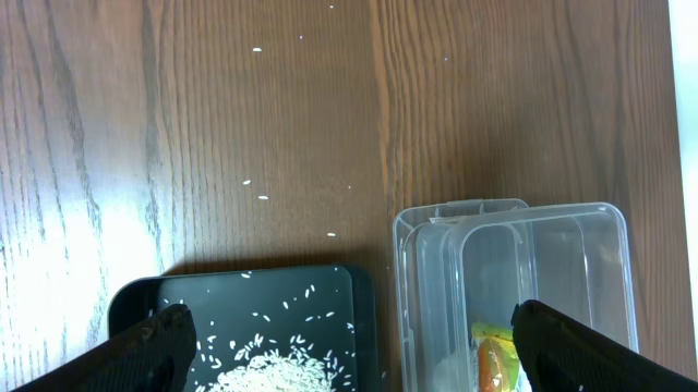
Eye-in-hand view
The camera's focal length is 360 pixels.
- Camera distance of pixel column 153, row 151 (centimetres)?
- 28.5 centimeters
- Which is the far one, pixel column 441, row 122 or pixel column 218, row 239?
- pixel column 441, row 122
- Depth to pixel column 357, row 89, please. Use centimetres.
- 32.1 centimeters
